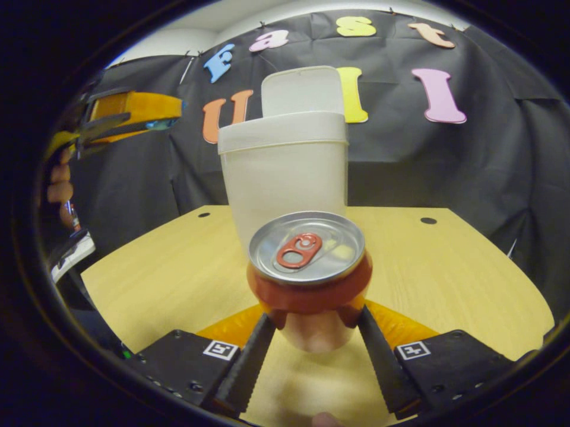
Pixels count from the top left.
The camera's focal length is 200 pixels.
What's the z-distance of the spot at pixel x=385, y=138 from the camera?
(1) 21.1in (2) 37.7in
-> (1)
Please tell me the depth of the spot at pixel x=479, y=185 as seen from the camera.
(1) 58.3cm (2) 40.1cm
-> (2)
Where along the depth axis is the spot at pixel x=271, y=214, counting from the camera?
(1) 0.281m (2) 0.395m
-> (1)
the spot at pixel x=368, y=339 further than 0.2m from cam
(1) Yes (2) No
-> (2)
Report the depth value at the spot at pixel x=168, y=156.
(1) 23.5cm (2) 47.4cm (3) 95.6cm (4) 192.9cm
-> (3)
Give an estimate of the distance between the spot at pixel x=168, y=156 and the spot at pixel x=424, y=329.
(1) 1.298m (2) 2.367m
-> (1)
